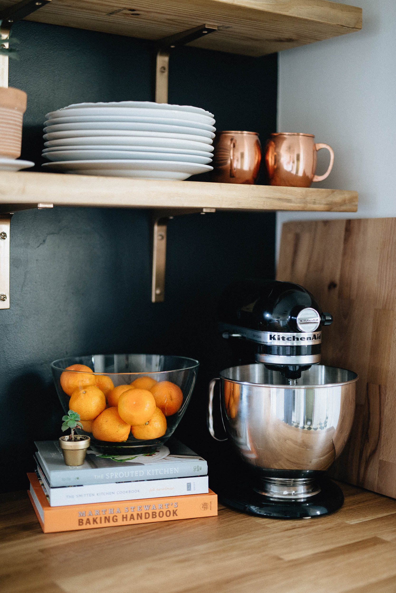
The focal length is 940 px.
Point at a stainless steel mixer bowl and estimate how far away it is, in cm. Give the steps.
Location: (287, 415)
Opposite edges: (210, 410), (352, 419)
Size in pixels = sqrt((352 - 210)^2 + (419 - 410)^2) = 142 px
Physical size: about 21.7 cm
Depth = focal length * physical size / size in pixels = 940 * 21.7 / 142 = 143.6 cm
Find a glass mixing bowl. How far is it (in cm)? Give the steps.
Location: (126, 376)
Opposite edges: (56, 385), (191, 392)
Size in pixels = sqrt((191 - 56)^2 + (392 - 385)^2) = 135 px
Physical size: about 21.7 cm
Depth = focal length * physical size / size in pixels = 940 * 21.7 / 135 = 151.1 cm
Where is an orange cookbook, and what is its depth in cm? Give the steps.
Location: (118, 510)
Opposite edges: (36, 512), (216, 509)
Size in pixels = sqrt((216 - 36)^2 + (512 - 509)^2) = 180 px
Physical size: about 26.7 cm
Depth = focal length * physical size / size in pixels = 940 * 26.7 / 180 = 139.4 cm
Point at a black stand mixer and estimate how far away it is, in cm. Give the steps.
Location: (281, 401)
Opposite edges: (267, 281), (294, 516)
Size in pixels = sqrt((294 - 267)^2 + (516 - 281)^2) = 237 px
Physical size: about 36.5 cm
Depth = focal length * physical size / size in pixels = 940 * 36.5 / 237 = 144.8 cm
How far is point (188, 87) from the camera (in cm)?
167.7
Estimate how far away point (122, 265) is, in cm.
163.0
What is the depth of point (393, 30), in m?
1.548
